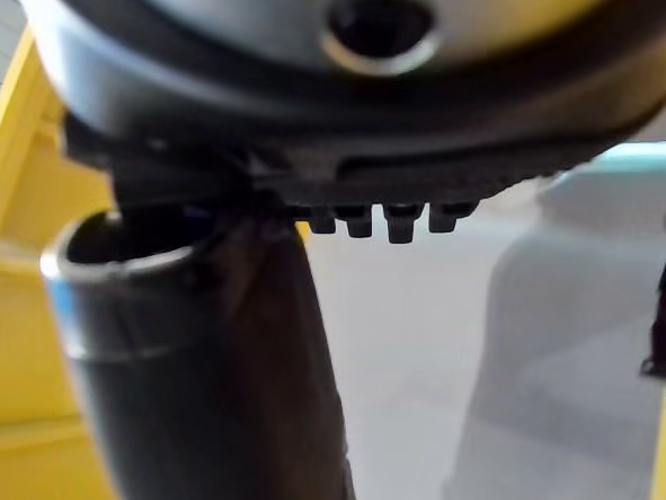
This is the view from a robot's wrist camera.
Q: Camera-to-surface at x=610, y=146 range (inches)?
A: 2.4 in
Q: Depth to the surface at x=656, y=81, please. Answer in inches.
A: 2.2 in
Q: If I'm looking through this camera, how far away is the surface at x=635, y=177 (inches)?
A: 5.7 in
Q: Give the 3D distance separating the surface at x=610, y=146 and the surface at x=304, y=253. Answer in inches.
A: 2.4 in
Q: Can you tell me whether the surface at x=611, y=213 or the surface at x=267, y=349 is closer to the camera?
A: The surface at x=267, y=349
Q: Say the depth of the surface at x=558, y=397. Answer in inches.
A: 5.9 in
Q: Find the depth of the surface at x=304, y=253. Answer in inches.
A: 2.9 in
